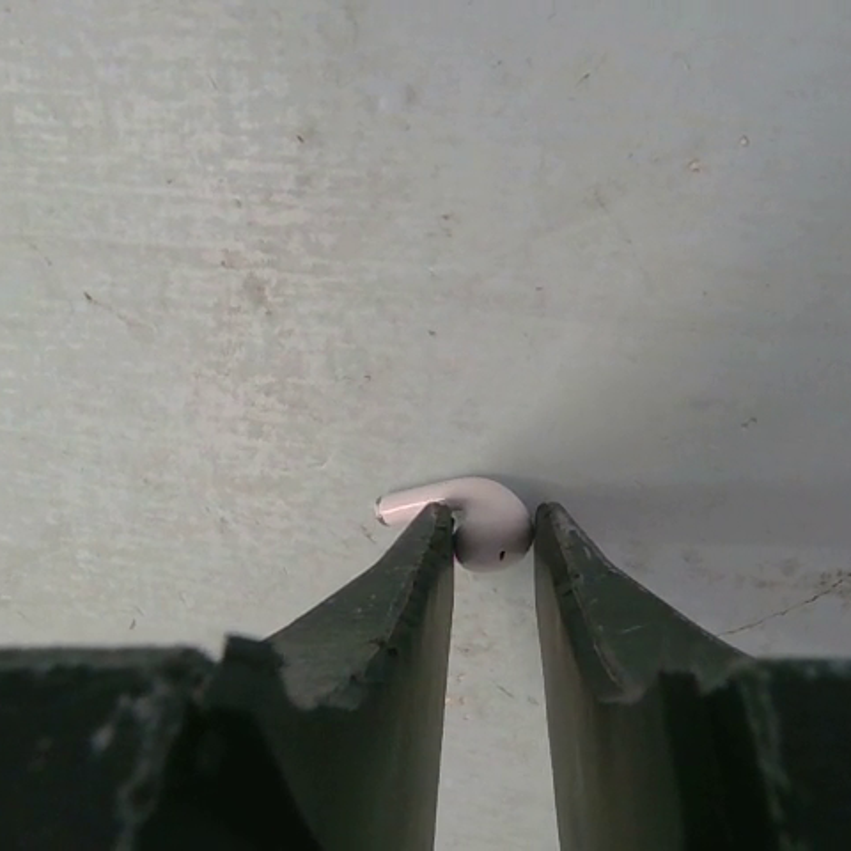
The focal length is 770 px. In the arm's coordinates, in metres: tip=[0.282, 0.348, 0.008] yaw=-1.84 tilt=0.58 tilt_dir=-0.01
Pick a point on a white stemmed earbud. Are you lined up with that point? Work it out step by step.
White stemmed earbud: pixel (495, 536)
Spot straight below the gripper: (490, 518)
Gap right in the image ≈ 0.001 m
Gap up in the image ≈ -0.004 m
Image right, in the arm's axes = (cos(yaw), sin(yaw)) = (cos(-1.84), sin(-1.84)) = (-0.266, -0.964)
Image up, in the arm's axes = (-sin(yaw), cos(yaw)) = (0.964, -0.266)
Move = gap right × image right + gap up × image up = 0.001 × (-0.266, -0.964) + (-0.004) × (0.964, -0.266) = (-0.004, 0.000) m
New position = tip + move = (0.282, 0.348) + (-0.004, 0.000) = (0.278, 0.348) m
Length of the move = √((-0.004)² + 0.000²) = 0.004 m
Lined up (within 0.02 m)? 0.004 < 0.02, so yes
